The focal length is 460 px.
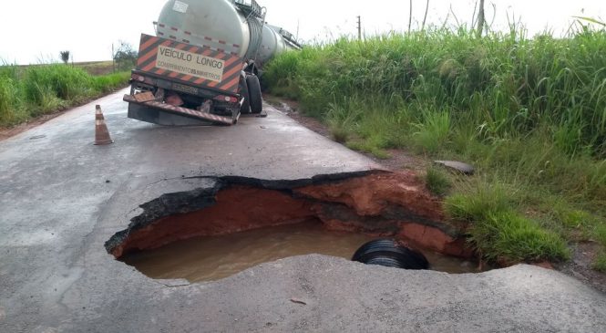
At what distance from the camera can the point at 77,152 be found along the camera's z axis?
659 cm

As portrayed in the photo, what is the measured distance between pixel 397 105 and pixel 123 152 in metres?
4.34

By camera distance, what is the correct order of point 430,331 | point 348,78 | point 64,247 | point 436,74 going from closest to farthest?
point 430,331, point 64,247, point 436,74, point 348,78

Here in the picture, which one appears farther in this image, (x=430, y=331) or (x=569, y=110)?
(x=569, y=110)

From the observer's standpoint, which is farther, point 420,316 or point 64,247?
point 64,247

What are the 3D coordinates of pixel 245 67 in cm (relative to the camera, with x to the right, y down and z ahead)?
(-137, -236, 1100)

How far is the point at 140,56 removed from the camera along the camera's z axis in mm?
8148

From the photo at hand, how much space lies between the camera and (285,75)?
13.8 metres

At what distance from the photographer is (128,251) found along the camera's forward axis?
4238 mm

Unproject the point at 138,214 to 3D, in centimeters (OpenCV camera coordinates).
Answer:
(-145, 43, 408)

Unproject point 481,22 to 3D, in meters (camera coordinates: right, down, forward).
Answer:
(3.10, -2.50, 8.02)

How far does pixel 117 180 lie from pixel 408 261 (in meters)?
3.28

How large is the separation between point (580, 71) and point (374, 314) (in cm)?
440

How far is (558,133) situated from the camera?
5.04 meters

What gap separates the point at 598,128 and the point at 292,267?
387 centimetres

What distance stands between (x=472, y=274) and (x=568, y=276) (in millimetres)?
606

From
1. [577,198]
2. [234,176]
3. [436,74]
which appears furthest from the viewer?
[436,74]

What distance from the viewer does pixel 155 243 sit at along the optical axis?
451cm

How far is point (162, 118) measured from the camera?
8.79 metres

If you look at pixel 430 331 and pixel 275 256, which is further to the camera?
pixel 275 256

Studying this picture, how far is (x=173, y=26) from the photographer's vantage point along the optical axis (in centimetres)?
873

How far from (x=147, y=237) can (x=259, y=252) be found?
3.50ft

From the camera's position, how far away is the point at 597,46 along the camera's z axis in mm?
5469
